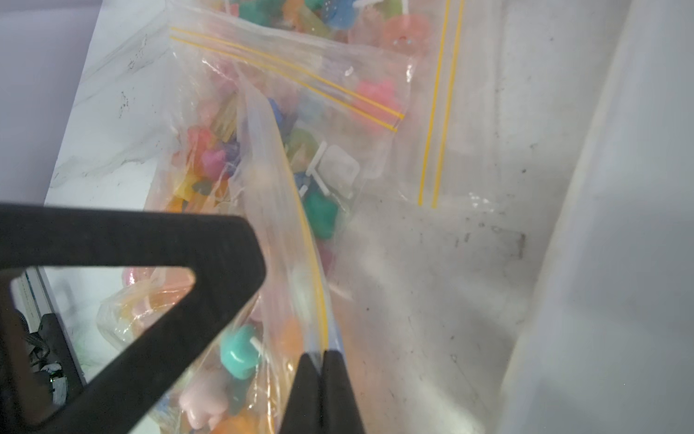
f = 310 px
(1) What is the depth value of point (17, 114) (meters)? A rough figure will do.
Solution: 0.39
(2) Is point (667, 172) farther from the camera than point (269, 376)? Return a boolean.
Solution: false
(3) how about point (460, 164), is it farther than 0.3 meters from the camera
Return a boolean.
Solution: false
(4) Depth-wise, point (453, 192) or point (132, 145): which comes first?
Solution: point (453, 192)
